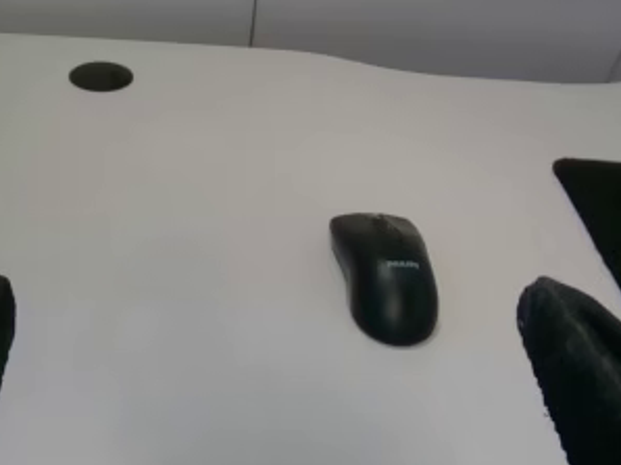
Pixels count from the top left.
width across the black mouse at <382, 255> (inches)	2.0
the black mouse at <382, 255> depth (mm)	412
